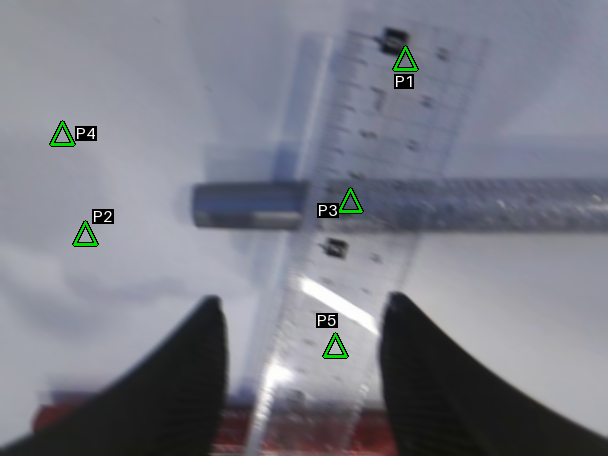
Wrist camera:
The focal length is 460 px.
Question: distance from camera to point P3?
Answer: About 0.113 m.

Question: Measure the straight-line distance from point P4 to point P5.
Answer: About 0.093 m.

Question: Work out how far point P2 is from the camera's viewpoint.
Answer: About 0.136 m.

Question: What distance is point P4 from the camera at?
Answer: About 0.125 m.

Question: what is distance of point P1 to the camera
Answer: About 0.099 m.

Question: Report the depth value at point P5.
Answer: About 0.129 m.

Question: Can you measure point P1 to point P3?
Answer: About 0.034 m.

